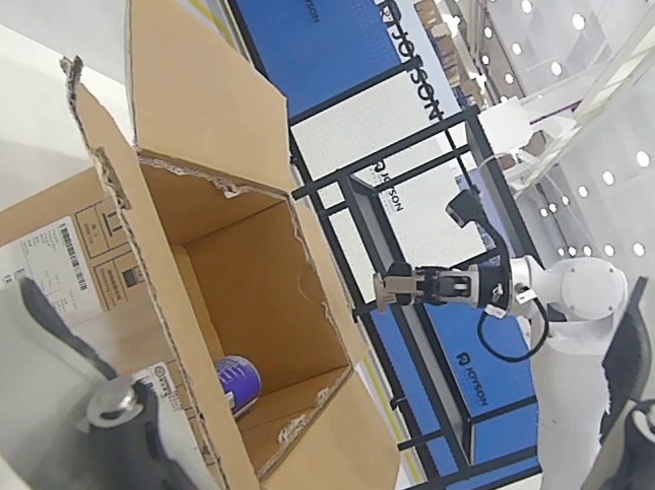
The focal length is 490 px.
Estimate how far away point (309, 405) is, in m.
0.467
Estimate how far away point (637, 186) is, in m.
5.880
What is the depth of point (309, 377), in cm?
60.5
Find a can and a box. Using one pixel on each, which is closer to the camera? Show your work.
Can: at (239, 375), depth ≈ 51.0 cm
Box: at (207, 152), depth ≈ 40.2 cm
Depths: 40.2 < 51.0
Closer to the camera: box
